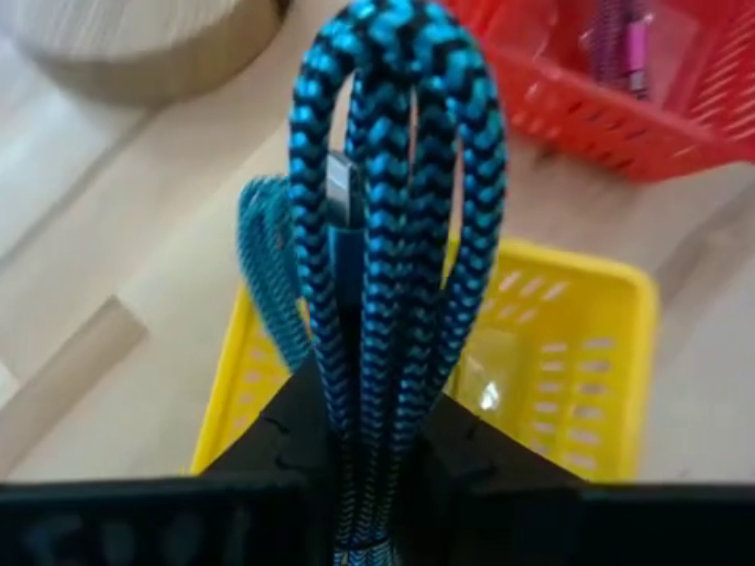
Along the camera's viewing axis, the red basket @ (730, 46) is 19.3 centimeters out.
Along the camera's viewing axis, the yellow basket @ (549, 378) is 16.7 centimeters out.
With respect to the gripper tips, the lateral displacement of the yellow basket @ (549, 378) is 6.7 centimeters to the right.
In the left-right direction, the red basket @ (730, 46) is displaced from the claw by 14.9 centimeters to the right.
